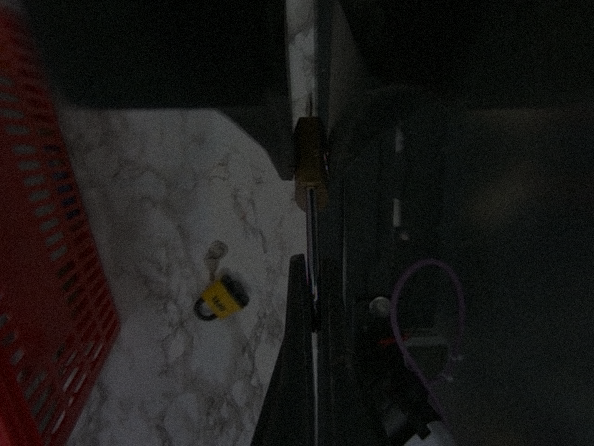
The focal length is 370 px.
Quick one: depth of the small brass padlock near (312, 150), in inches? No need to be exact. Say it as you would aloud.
Five inches.

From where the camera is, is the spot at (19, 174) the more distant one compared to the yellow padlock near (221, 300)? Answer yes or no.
No.

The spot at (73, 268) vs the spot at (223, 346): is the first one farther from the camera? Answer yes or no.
No.

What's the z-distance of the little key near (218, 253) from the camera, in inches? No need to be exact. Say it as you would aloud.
Eighteen inches.

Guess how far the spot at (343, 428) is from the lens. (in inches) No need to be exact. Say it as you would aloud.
Three inches.

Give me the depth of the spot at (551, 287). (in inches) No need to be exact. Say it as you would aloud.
Twenty inches.

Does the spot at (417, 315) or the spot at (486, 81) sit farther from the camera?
The spot at (417, 315).

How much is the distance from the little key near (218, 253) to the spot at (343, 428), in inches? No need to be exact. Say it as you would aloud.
Fifteen inches.

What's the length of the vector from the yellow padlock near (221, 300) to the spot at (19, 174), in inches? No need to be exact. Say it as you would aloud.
Ten inches.

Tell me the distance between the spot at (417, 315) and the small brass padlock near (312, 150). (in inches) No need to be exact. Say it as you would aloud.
Seventeen inches.

